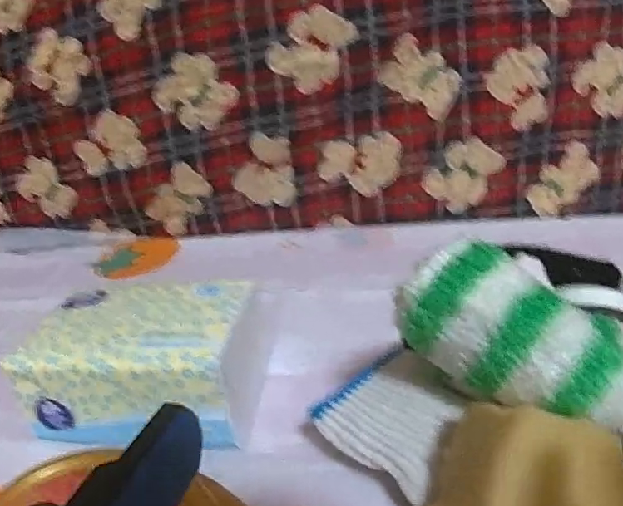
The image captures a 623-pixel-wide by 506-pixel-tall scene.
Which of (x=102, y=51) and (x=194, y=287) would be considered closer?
(x=194, y=287)

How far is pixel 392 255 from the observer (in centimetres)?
42.9

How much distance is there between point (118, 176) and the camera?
1.562ft

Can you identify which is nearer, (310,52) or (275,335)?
(275,335)

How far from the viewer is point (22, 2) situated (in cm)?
39.7

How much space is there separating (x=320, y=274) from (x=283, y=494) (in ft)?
0.72

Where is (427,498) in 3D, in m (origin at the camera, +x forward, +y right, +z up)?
(0.169, 0.040, -0.091)

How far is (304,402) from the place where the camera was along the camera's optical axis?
0.27m

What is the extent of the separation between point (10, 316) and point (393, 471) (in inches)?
14.45

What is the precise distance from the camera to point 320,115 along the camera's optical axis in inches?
17.23

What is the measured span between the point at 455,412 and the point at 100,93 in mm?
418

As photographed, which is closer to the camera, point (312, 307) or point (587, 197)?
point (312, 307)

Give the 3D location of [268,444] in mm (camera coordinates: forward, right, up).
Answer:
(237, -24, -93)

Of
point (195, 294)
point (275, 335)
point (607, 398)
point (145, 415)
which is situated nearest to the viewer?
point (607, 398)

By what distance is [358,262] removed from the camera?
42.4 centimetres

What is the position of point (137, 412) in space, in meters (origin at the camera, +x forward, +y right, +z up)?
(0.228, -0.086, -0.075)

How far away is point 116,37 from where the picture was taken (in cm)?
41.1

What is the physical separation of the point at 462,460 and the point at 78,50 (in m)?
0.46

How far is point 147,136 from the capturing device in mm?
455

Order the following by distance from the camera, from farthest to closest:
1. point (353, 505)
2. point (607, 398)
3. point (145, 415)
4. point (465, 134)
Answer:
point (465, 134)
point (145, 415)
point (353, 505)
point (607, 398)

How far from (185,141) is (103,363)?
0.914ft

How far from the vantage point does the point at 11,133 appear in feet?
1.51

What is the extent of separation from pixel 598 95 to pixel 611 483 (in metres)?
0.41
